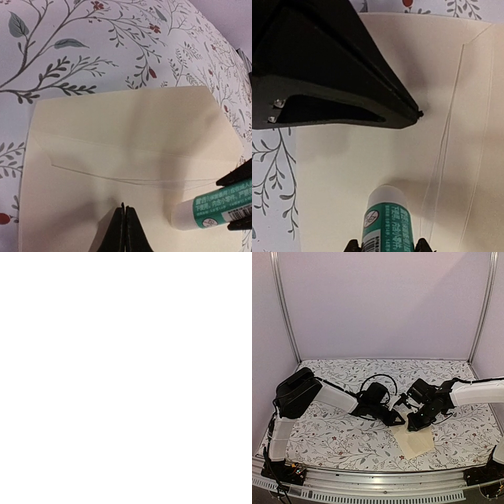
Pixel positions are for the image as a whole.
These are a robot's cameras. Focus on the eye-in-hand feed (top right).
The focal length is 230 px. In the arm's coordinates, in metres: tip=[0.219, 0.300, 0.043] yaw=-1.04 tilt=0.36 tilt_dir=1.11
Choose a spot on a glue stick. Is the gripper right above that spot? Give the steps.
Glue stick: pixel (385, 217)
Spot straight below the gripper: (399, 212)
Error right in the image ≈ -0.001 m
Error up in the image ≈ 0.016 m, after correcting for the viewing angle (in raw pixels, the point is below the landing spot)
Image right, in the arm's axes = (cos(yaw), sin(yaw)) = (cos(-1.04), sin(-1.04)) = (0.506, -0.862)
Image up, in the arm's axes = (-sin(yaw), cos(yaw)) = (0.862, 0.506)
Move = error right * image right + error up * image up = -0.001 * (0.506, -0.862) + 0.016 * (0.862, 0.506) = (0.013, 0.009) m
Goal = tip + move = (0.219, 0.300) + (0.013, 0.009) = (0.232, 0.309) m
Length of the move = sqrt(0.013^2 + 0.009^2) = 0.016 m
Lined up (within 0.02 m)? 0.016 < 0.02, so yes
